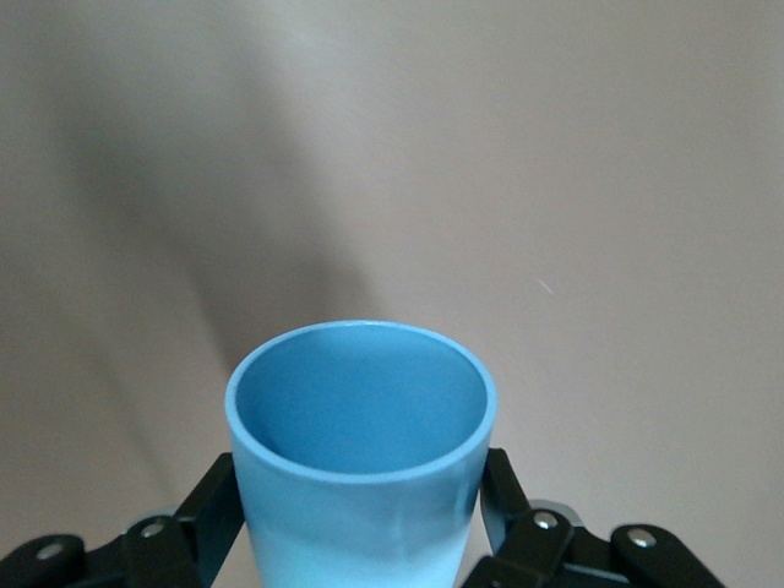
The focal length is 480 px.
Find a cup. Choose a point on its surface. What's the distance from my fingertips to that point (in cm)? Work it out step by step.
Where the fingertips would meet: at (363, 468), depth ≈ 16.4 cm
Cup: at (360, 419), depth ≈ 17.6 cm
Ahead = object depth - fingertip depth = 17.6 - 16.4 = 1.2 cm
Right of the fingertips ≈ -0.2 cm
Down from the fingertips ≈ -1.4 cm
Total distance = √(ahead² + right² + down²) = √(1.2² + (-0.2)² + (-1.4)²) = 1.9 cm
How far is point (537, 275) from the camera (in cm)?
28.9
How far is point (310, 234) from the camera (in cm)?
27.6
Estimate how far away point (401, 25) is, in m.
0.28
